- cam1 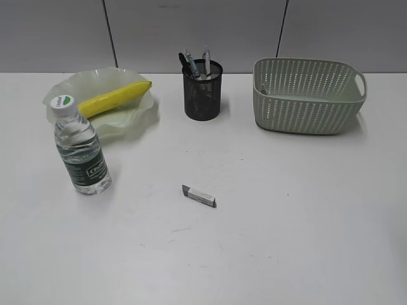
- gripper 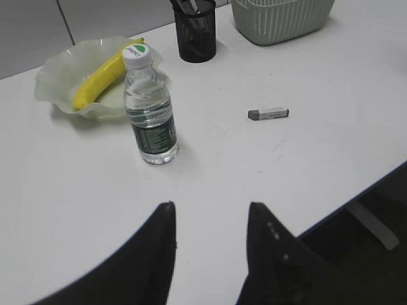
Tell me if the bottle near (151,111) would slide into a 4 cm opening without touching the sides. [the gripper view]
Nope.

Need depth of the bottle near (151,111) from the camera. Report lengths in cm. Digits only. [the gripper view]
38.0

